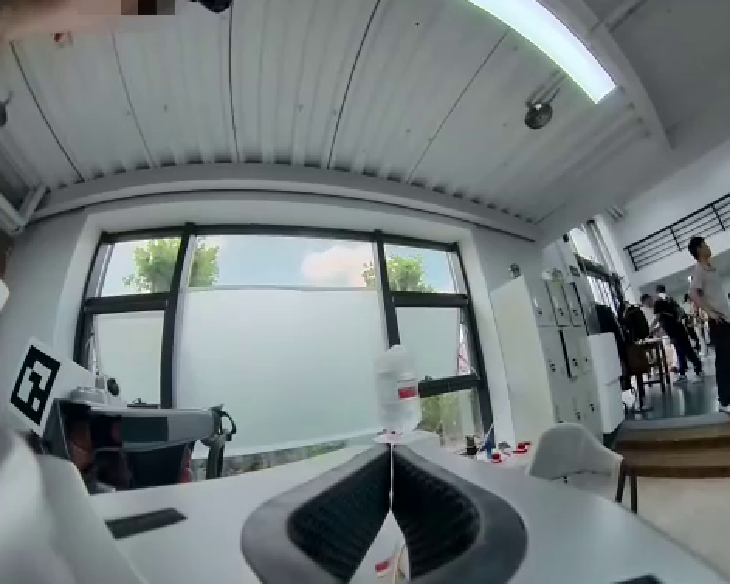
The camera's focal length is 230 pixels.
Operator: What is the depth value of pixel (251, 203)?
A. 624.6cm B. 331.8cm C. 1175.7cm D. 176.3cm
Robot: D
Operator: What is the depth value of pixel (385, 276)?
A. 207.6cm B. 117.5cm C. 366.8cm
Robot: A
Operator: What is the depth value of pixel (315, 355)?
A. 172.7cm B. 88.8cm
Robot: A
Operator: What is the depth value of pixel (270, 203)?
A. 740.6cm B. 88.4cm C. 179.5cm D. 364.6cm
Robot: C
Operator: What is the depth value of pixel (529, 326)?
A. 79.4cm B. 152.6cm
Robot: B
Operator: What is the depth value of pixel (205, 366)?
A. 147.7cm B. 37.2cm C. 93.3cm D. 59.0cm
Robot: A
